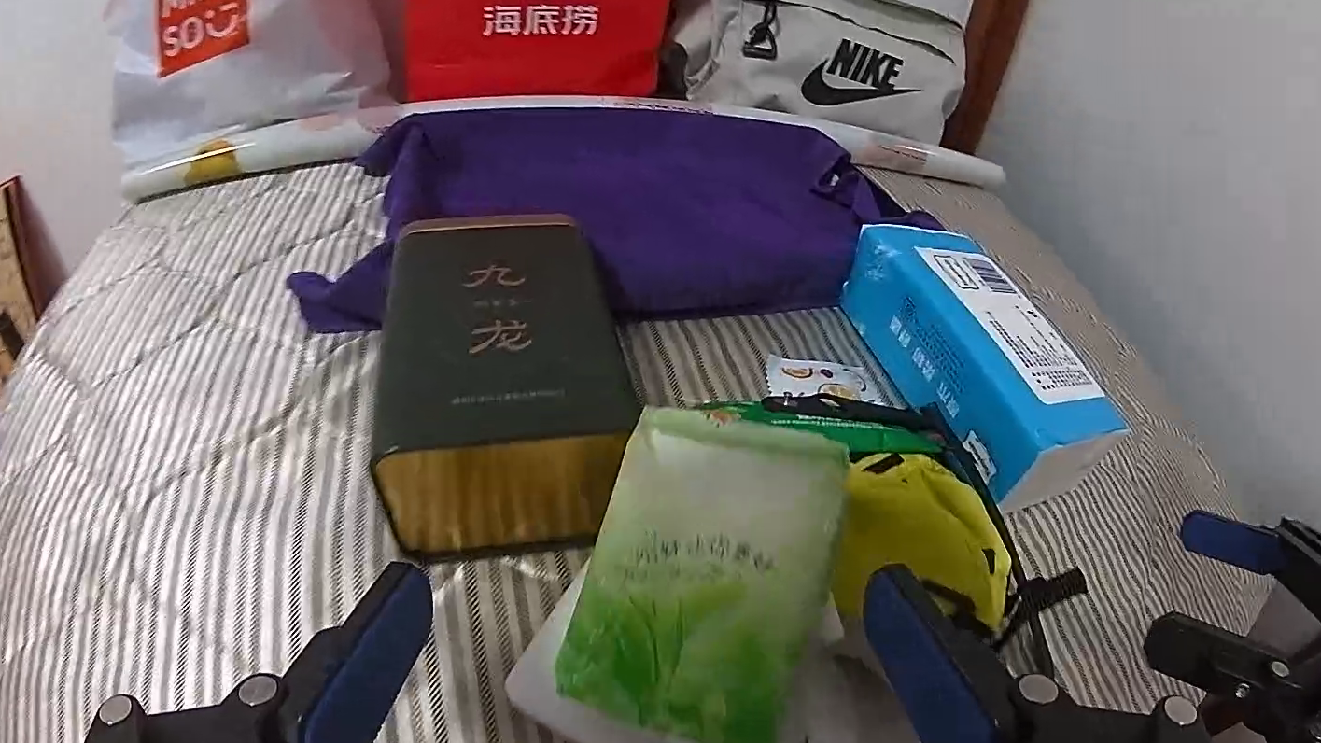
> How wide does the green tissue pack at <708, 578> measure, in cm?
~5.3 cm
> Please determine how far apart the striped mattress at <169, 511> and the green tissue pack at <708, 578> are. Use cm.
~21.3 cm
